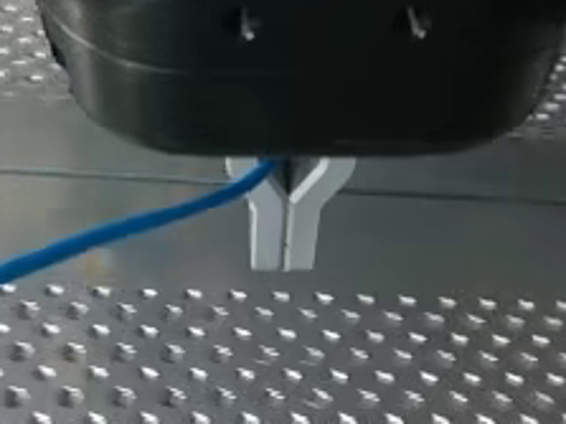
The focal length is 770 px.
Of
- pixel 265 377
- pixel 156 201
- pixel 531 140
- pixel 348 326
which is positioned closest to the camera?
pixel 265 377

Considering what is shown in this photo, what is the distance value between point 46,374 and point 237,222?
118 millimetres

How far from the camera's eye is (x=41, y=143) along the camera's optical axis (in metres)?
0.38

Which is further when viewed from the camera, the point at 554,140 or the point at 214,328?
the point at 554,140

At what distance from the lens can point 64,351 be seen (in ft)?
1.00

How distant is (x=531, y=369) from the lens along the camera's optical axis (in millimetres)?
353

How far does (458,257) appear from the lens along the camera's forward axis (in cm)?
38.9

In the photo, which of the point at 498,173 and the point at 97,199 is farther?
the point at 498,173

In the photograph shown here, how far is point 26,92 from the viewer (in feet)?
1.31

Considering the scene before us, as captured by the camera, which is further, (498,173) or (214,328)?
(498,173)

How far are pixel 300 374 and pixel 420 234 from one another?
0.358ft

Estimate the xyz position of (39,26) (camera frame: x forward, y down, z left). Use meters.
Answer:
(0.438, -0.107, 0.141)

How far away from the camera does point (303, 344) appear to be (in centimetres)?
33.4

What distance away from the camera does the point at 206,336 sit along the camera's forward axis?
32.4cm

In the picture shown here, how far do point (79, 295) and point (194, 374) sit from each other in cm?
6.0

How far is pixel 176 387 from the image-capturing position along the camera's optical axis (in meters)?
0.31

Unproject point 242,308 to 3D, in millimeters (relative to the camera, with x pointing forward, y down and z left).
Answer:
(338, 42, 18)

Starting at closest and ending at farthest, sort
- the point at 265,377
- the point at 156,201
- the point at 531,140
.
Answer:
the point at 265,377 < the point at 156,201 < the point at 531,140

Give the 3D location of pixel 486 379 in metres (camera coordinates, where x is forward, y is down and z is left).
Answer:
(0.344, 0.073, -0.088)

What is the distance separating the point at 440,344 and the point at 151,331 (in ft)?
0.42

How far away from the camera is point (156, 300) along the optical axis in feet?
1.09

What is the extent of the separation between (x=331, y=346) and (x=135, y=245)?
0.10 meters

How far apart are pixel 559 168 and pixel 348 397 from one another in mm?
211
